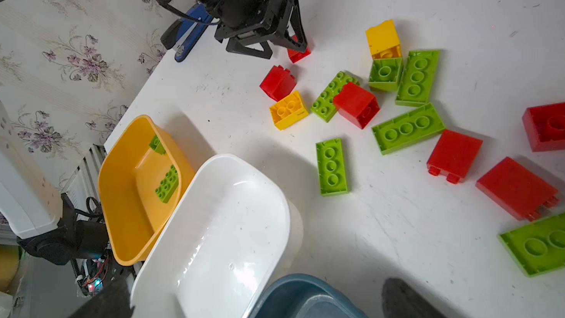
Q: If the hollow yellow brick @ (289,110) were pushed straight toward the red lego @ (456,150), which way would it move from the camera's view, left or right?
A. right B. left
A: A
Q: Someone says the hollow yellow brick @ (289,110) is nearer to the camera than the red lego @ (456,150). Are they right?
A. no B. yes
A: A
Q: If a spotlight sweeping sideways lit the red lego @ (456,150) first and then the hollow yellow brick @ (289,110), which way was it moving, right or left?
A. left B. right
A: A
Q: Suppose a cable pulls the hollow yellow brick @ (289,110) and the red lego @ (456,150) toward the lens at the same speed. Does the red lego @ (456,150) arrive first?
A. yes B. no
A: A
